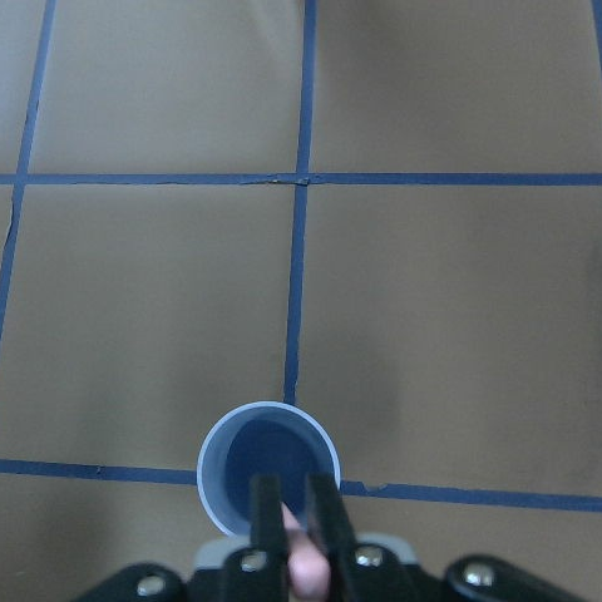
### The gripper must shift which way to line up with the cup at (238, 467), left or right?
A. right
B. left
B.

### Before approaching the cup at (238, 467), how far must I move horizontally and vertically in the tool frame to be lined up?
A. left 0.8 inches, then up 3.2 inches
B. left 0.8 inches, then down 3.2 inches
B.

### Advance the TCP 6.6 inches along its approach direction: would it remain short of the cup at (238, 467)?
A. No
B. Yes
B.

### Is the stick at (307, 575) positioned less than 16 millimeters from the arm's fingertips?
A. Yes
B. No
B.

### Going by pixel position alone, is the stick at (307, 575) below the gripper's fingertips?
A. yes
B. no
A.

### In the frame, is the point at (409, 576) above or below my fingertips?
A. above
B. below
B.

